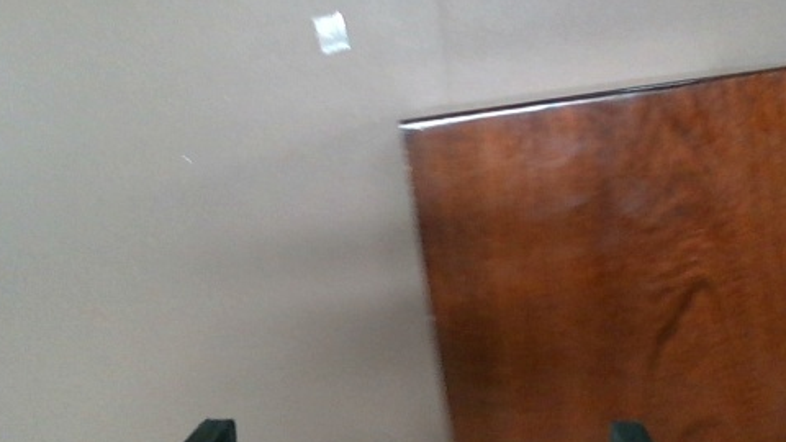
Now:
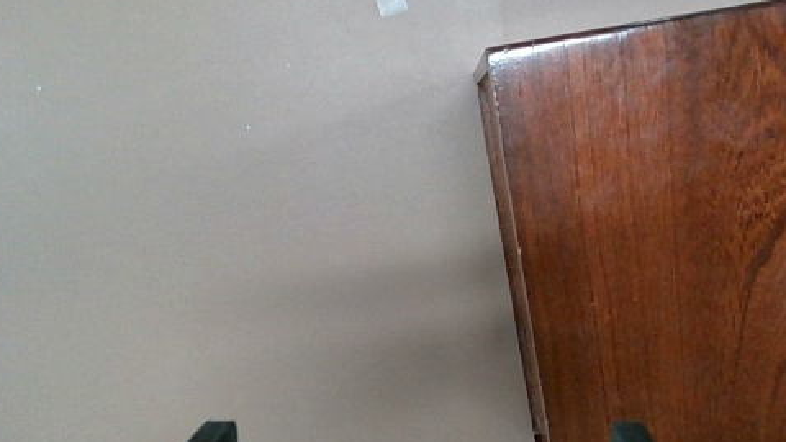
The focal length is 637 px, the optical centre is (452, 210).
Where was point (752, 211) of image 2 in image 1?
[659, 285]
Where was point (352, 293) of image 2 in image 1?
[291, 325]
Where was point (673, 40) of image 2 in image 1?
[586, 117]
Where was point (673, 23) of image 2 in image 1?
[586, 101]
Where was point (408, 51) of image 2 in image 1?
[349, 88]
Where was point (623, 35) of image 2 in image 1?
[536, 111]
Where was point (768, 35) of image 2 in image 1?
[679, 116]
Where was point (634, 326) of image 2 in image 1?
[543, 392]
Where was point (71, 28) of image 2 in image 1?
[5, 55]
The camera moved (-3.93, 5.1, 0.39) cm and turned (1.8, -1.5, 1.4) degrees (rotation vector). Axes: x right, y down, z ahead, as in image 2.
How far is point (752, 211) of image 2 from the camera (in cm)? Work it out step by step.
Same point in image 1: (659, 285)
Lens distortion: small
With the camera's turn undone = (659, 285) rotated by (-1.8, 1.5, -1.4) degrees = (681, 301)
Parallax in y = 301 - 211 = 90 px
Pixels from centre = 301 - 210 = 91 px
Depth = (focal length * move down - pixels from centre * move ahead) / parallax = (637 * 5.1 - 91 * 0.39) / 90 = (3248.7 - 35.49) / 90 = 3213.21 / 90 = 35.7 cm
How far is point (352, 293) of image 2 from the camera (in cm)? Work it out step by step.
Same point in image 1: (291, 325)
Lens distortion: small
With the camera's turn undone = (291, 325) rotated by (-1.8, 1.5, -1.4) degrees = (311, 349)
Parallax in y = 349 - 293 = 56 px
Pixels from centre = 349 - 210 = 139 px
Depth = (focal length * move down - pixels from centre * move ahead) / parallax = (637 * 5.1 - 139 * 0.39) / 56 = (3248.7 - 54.21) / 56 = 3194.49 / 56 = 57.0 cm
